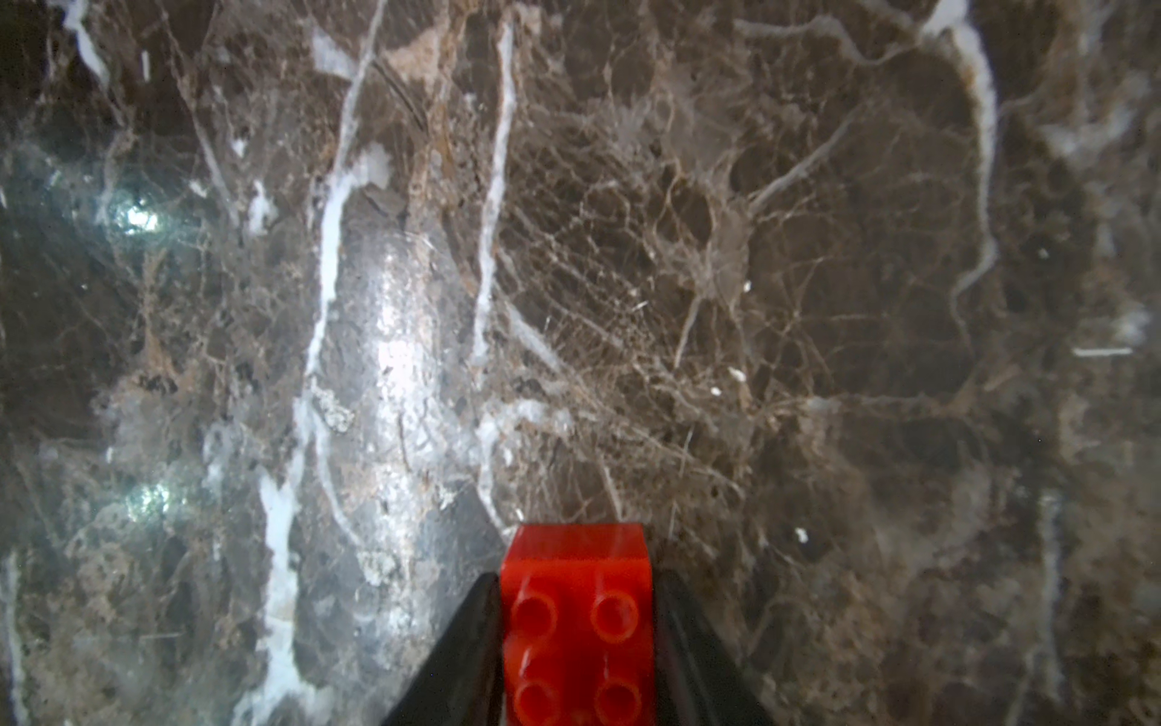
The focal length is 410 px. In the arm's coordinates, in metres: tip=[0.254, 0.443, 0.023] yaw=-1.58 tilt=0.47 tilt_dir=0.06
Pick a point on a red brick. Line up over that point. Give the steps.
Red brick: at (577, 622)
Where the gripper would land: (581, 593)
Gap right in the image ~ 0.000 m
Gap up in the image ~ 0.001 m
Image right, in the arm's axes = (cos(yaw), sin(yaw)) = (cos(-1.58), sin(-1.58)) = (-0.009, -1.000)
Image up, in the arm's axes = (-sin(yaw), cos(yaw)) = (1.000, -0.009)
Move = gap right * image right + gap up * image up = 0.000 * (-0.009, -1.000) + 0.001 * (1.000, -0.009) = (0.001, 0.000) m
Goal = tip + move = (0.254, 0.443) + (0.001, 0.000) = (0.255, 0.443) m
Distance to move = sqrt(0.001**2 + 0.000**2) = 0.001 m
Lined up before the move (within 0.02 m)? 0.001 < 0.02, so yes
